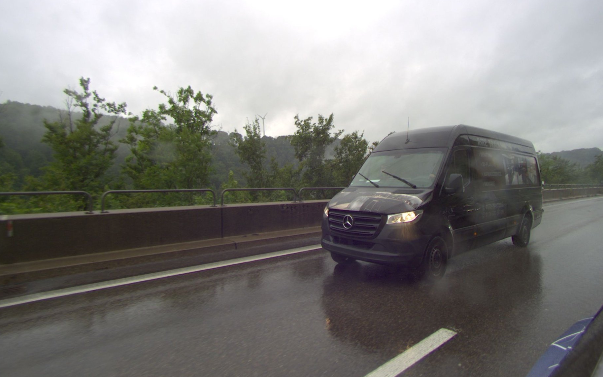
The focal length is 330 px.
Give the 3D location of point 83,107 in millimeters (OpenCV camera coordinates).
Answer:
(-11231, -4048, 16760)

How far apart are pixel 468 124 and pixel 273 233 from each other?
16.4 feet

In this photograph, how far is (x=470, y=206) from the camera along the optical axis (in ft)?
18.9

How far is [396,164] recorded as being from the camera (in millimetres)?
7291

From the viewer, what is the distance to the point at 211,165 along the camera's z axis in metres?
14.9

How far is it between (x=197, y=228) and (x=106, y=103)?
13848mm

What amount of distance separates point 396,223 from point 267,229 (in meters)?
4.34

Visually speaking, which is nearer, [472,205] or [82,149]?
[472,205]

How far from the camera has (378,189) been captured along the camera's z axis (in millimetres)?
5540

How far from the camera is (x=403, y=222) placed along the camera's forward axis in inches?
194

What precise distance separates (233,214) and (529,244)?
23.0 feet

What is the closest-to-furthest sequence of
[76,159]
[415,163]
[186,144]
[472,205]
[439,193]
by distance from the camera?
1. [439,193]
2. [472,205]
3. [415,163]
4. [186,144]
5. [76,159]

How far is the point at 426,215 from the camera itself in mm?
4837

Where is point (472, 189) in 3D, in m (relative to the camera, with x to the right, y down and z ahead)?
(2.97, 0.03, 5.69)

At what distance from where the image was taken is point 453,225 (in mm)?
5201

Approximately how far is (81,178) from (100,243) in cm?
1280

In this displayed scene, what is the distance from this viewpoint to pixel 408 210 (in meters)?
4.88

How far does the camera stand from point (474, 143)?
598 centimetres

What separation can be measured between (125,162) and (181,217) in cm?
1384

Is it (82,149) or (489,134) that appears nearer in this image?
(489,134)

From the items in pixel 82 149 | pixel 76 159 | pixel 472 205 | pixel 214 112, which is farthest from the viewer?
pixel 214 112

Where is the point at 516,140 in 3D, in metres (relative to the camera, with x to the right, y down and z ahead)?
(4.87, -1.05, 7.45)

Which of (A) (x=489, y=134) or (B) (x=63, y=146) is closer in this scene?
(A) (x=489, y=134)
